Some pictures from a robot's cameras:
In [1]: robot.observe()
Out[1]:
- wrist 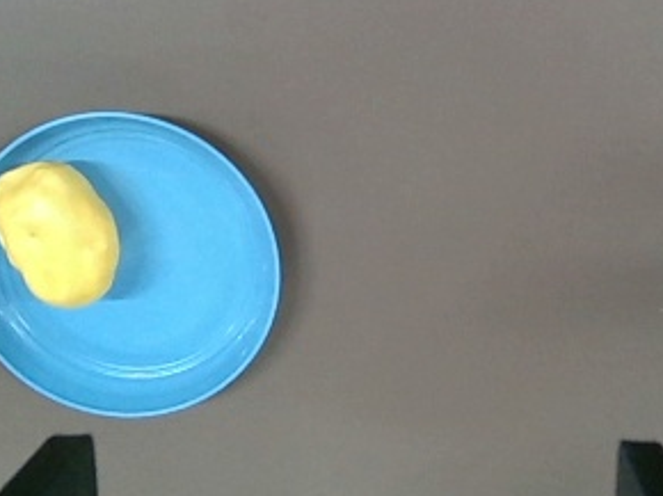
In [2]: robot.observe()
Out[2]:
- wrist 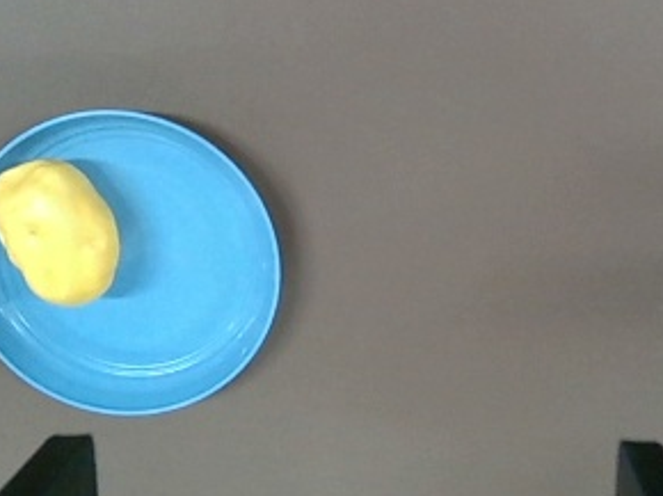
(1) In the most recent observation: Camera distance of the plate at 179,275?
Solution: 56.4 cm
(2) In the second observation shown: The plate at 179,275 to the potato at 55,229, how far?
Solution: 8.7 cm
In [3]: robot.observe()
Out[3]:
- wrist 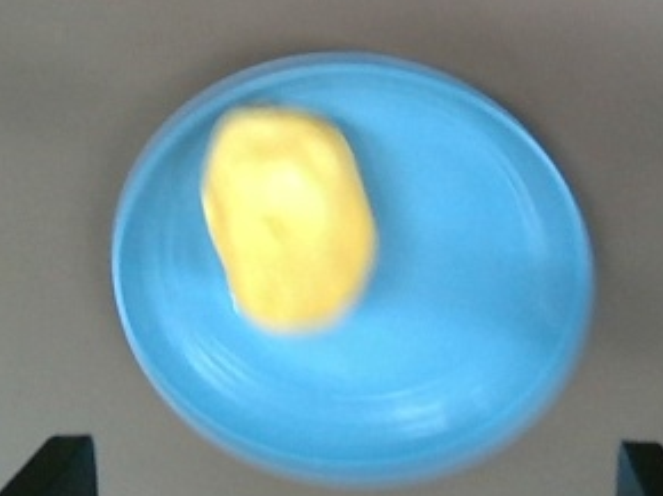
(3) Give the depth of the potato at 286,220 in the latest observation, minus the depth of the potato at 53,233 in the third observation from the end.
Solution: -18.9 cm
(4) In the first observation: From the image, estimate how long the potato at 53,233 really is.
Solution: 9.0 cm
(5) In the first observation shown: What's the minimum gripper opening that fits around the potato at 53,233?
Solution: 6.2 cm
